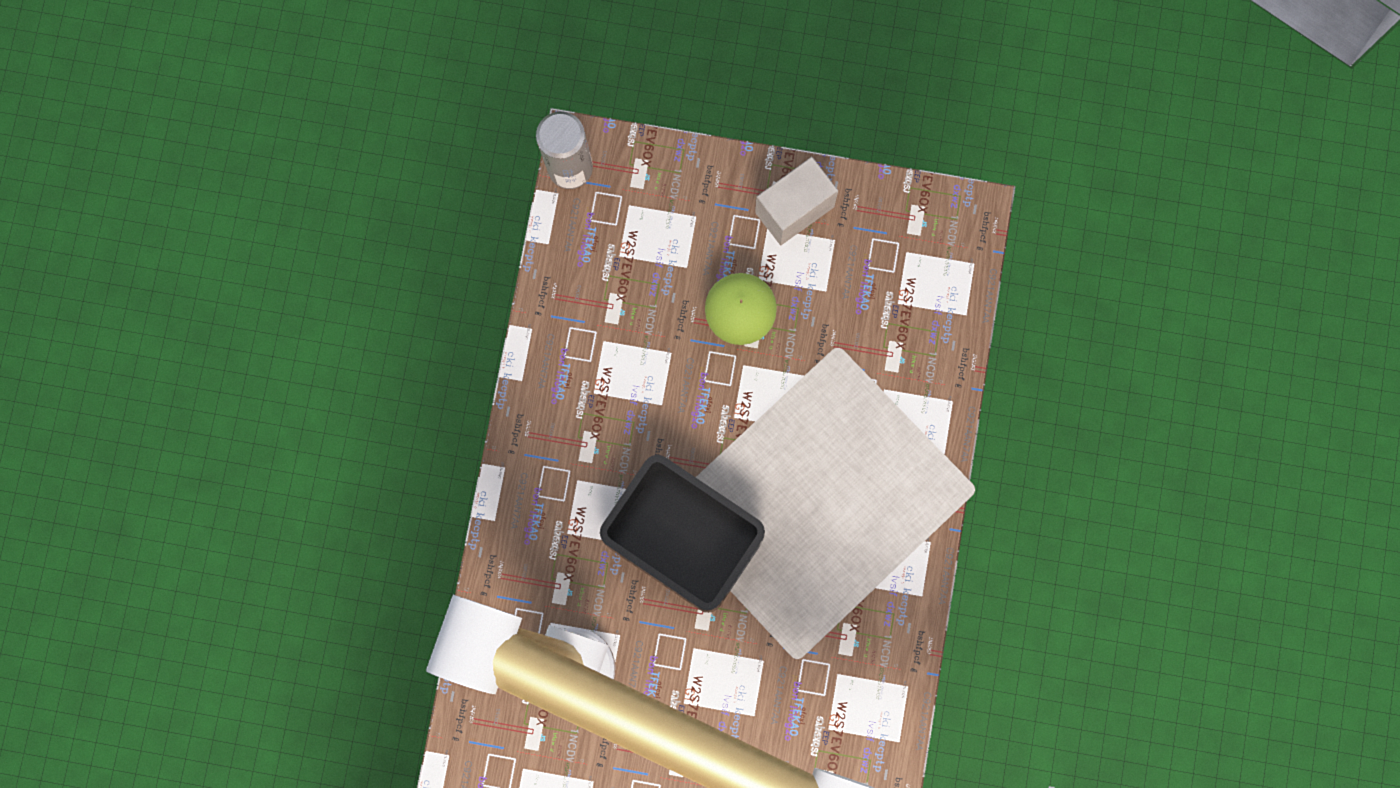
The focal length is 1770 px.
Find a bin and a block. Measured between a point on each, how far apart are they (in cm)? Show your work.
Bin: pixel (682, 533), depth ≈ 199.1 cm
Block: pixel (796, 201), depth ≈ 197.7 cm
Difference across the image ≈ 39.3 cm
Depth difference = 199.1 − 197.7 = 1.4 cm
Total distance = √(difference across the image² + depth difference²) = √(39.3² + 1.4²) = 39.3 cm
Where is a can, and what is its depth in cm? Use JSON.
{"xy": [564, 150], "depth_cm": 192.8}
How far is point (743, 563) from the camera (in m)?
1.91
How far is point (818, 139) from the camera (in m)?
2.81
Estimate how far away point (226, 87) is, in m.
2.84
